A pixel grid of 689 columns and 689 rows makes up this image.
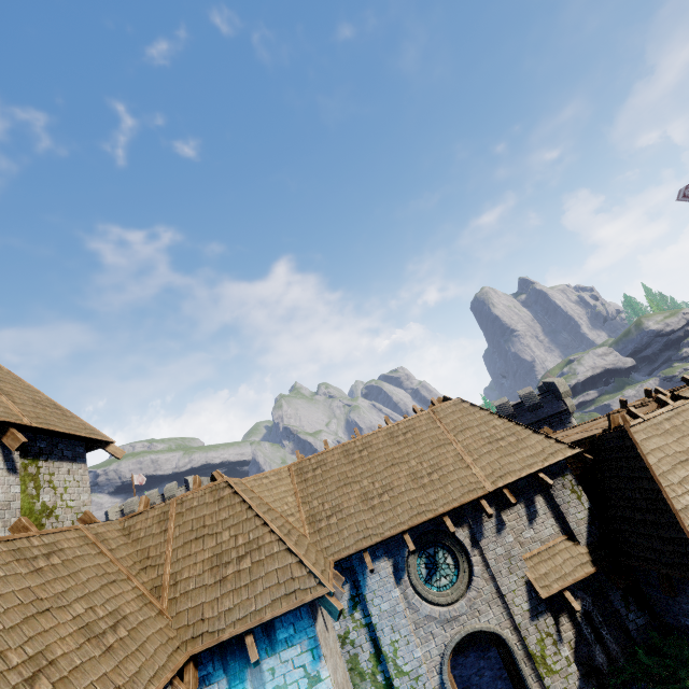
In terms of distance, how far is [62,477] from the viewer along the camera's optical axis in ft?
33.1

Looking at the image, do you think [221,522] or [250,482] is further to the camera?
[250,482]

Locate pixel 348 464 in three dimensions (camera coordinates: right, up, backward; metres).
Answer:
(0.14, -4.37, -12.55)

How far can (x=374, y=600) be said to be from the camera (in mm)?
10000

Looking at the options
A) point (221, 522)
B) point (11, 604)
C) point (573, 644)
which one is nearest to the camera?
point (11, 604)

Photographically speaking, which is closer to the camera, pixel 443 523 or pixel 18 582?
pixel 18 582

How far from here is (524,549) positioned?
1075 centimetres

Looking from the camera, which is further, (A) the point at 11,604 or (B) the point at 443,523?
(B) the point at 443,523

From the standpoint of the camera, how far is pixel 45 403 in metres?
10.9

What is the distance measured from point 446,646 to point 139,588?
827 cm

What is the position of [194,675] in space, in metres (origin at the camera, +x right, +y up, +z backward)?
(-2.94, -6.49, -6.75)

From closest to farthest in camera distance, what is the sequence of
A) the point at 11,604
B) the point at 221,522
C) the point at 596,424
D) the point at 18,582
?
the point at 11,604, the point at 18,582, the point at 221,522, the point at 596,424

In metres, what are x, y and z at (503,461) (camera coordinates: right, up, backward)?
(5.34, -3.93, -11.58)

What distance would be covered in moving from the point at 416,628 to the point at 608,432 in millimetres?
8728

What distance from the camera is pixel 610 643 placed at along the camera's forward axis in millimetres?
9789

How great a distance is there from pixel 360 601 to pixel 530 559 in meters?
5.38

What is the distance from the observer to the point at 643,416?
36.7ft

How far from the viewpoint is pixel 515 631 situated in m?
9.88

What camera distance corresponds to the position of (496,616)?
10.0 meters

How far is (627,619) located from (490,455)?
552 cm

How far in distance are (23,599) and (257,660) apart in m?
4.21

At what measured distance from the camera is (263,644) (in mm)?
7328

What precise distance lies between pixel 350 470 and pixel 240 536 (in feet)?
15.4
